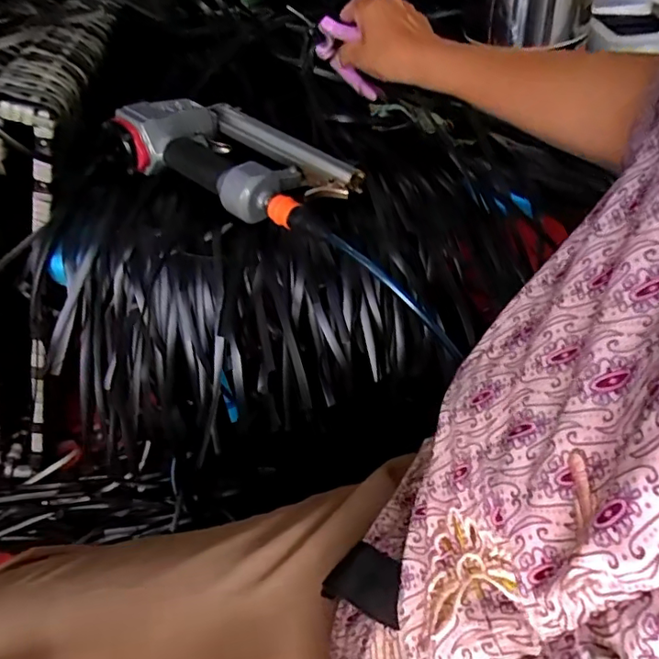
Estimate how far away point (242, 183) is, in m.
0.565
